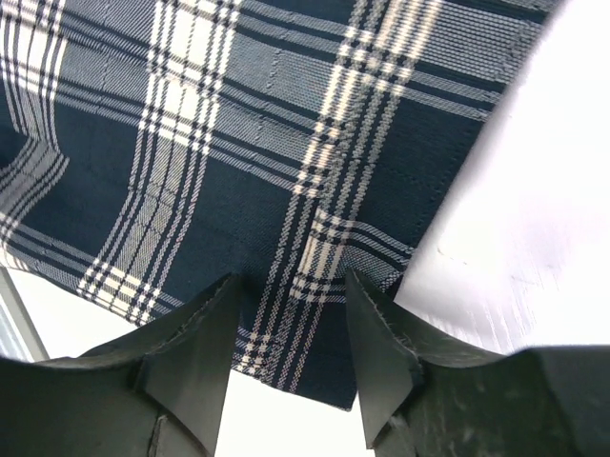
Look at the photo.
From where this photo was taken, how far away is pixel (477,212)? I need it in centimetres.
About 12.5 centimetres
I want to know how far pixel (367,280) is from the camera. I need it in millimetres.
About 130 millimetres
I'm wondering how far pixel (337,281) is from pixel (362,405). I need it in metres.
About 0.052 metres
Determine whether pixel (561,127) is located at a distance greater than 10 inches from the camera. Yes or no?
No
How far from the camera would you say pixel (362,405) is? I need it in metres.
About 0.111 metres
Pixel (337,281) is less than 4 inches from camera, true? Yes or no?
No
